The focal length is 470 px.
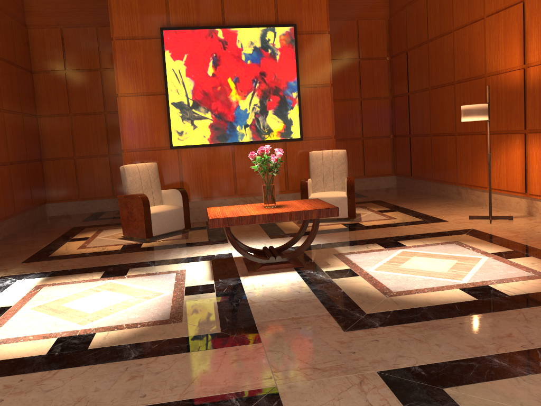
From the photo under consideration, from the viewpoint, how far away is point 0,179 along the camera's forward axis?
6820 mm

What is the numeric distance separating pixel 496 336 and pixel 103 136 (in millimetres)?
7835

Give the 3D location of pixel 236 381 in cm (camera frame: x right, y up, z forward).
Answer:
(-17, -98, 232)

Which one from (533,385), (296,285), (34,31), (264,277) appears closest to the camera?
(533,385)

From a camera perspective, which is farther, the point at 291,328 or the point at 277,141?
the point at 277,141

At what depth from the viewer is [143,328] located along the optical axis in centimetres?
308

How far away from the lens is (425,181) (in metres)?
8.66

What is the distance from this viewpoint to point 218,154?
7048 mm

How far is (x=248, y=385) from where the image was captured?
2278 mm

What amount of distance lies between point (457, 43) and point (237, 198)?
4121 millimetres

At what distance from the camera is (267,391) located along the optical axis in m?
2.21

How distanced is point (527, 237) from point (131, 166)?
4786mm

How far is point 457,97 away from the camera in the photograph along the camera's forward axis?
7.29 meters

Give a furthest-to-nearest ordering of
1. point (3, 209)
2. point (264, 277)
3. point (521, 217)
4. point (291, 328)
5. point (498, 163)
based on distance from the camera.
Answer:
point (3, 209), point (498, 163), point (521, 217), point (264, 277), point (291, 328)

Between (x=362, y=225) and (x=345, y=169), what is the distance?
1021 mm

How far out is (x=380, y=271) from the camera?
157 inches

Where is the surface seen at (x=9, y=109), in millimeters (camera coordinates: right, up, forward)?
(-4104, 1181, 7368)

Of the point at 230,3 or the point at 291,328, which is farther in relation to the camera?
the point at 230,3

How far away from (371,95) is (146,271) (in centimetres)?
665

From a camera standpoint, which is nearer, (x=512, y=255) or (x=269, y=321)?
(x=269, y=321)

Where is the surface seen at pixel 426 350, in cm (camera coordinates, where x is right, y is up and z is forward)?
(84, -89, 252)

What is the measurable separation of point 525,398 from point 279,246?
3329mm

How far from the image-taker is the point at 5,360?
2.73m
